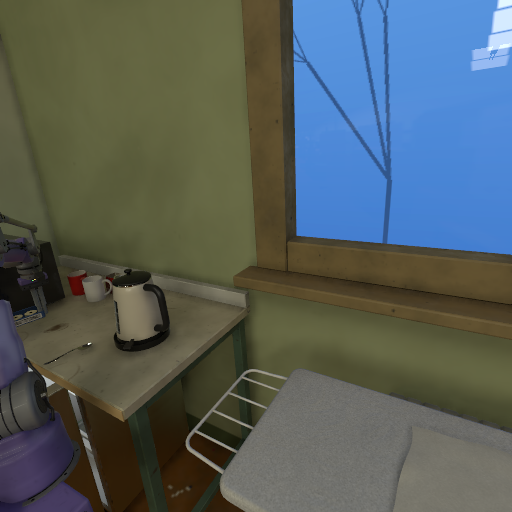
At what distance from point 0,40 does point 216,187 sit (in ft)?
4.667

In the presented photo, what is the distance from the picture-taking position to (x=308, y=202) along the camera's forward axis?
2.687 meters

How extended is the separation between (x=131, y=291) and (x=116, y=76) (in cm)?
88.6

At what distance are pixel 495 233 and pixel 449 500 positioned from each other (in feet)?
6.864

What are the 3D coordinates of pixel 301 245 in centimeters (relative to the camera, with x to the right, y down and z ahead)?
(15.1, -3.5, 103.7)

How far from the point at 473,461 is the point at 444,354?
38.1cm

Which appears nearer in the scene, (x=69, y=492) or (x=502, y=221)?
(x=69, y=492)

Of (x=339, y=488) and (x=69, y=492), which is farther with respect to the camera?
(x=69, y=492)

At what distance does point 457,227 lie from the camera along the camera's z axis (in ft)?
7.180

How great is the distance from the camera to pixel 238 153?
1069mm

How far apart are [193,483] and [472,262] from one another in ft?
4.932

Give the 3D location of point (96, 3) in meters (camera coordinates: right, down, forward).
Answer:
(-0.602, -0.953, 1.182)

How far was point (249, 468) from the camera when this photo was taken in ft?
1.978

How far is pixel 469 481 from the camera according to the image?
553 mm

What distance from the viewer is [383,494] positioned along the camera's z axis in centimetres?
54.4

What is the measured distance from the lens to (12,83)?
1600 millimetres

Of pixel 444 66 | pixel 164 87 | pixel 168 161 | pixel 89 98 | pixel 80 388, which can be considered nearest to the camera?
pixel 80 388

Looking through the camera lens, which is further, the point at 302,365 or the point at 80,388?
the point at 302,365

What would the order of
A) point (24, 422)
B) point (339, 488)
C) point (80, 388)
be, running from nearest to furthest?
point (339, 488) → point (24, 422) → point (80, 388)

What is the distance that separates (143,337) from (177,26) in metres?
1.026

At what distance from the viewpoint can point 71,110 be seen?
56.71 inches

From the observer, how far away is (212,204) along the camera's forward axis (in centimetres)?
119.2

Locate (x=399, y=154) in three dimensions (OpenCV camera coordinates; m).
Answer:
(1.023, -0.724, 2.233)
